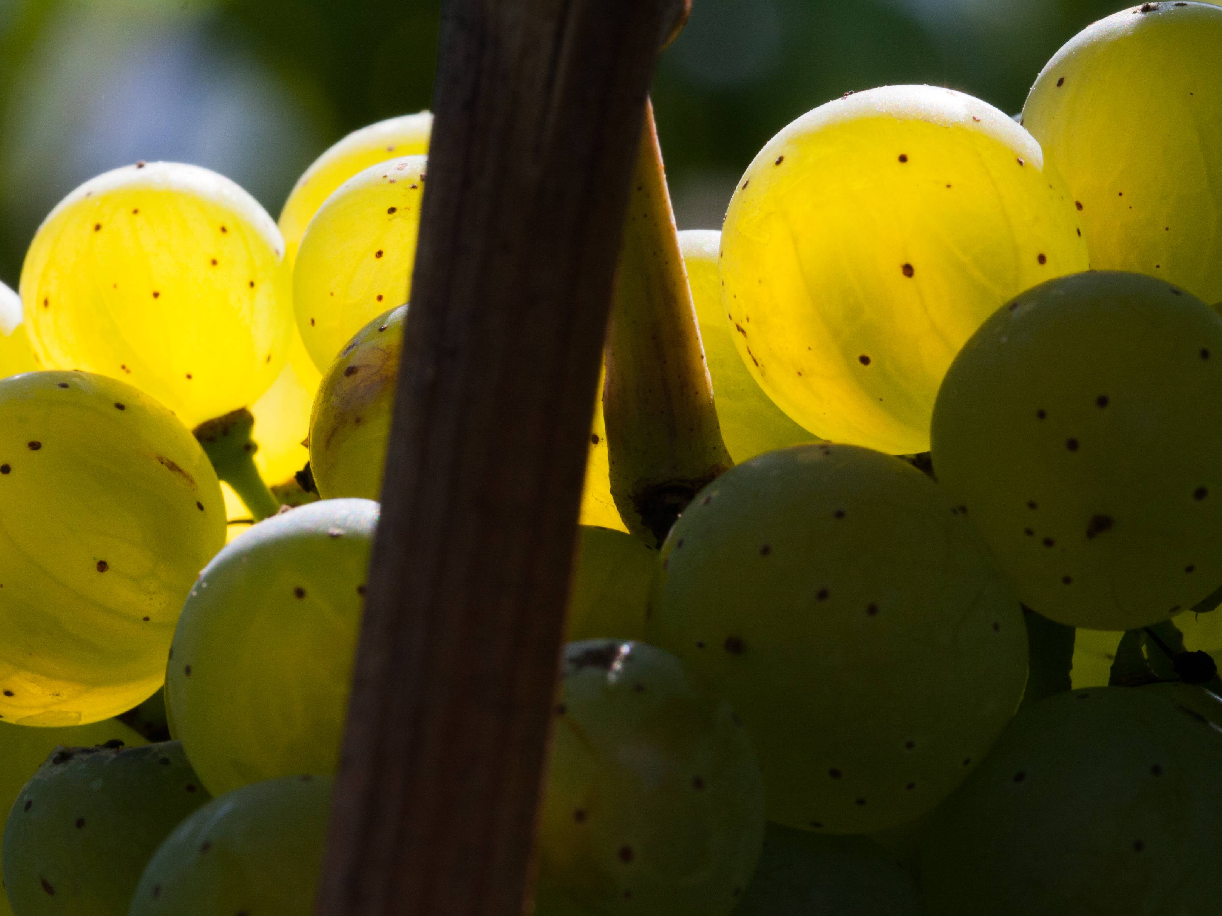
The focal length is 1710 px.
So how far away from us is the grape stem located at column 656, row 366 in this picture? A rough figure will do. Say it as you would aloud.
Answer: Seven centimetres
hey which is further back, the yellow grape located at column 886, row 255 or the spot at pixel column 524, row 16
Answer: The yellow grape located at column 886, row 255
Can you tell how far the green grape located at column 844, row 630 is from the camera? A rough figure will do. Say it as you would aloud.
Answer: Six centimetres
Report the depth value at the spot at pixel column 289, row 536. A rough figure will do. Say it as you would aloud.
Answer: Six centimetres
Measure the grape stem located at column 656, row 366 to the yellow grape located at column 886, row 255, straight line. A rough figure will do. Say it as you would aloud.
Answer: One centimetre
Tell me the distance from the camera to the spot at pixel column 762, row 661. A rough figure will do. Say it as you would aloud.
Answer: Six centimetres
